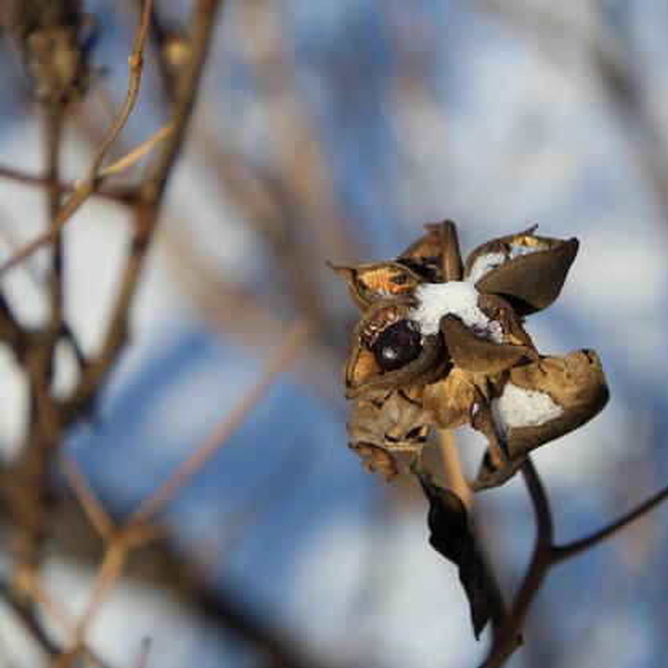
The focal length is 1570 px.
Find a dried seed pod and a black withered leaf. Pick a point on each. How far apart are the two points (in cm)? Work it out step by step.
Dried seed pod: at (465, 350), depth: about 32.7 cm
Black withered leaf: at (458, 548), depth: about 34.2 cm
Gap in the image plane: about 4.4 cm
Depth gap = 34.2 - 32.7 = 1.5 cm
Straight-line distance = sqrt(gap in the image plane^2 + depth gap^2) = sqrt(4.4^2 + 1.5^2) = 4.6 cm
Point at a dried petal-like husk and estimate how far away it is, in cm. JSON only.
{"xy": [526, 269], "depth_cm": 34.0}
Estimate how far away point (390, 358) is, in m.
0.332
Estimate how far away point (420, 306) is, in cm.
34.0
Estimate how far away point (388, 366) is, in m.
0.332
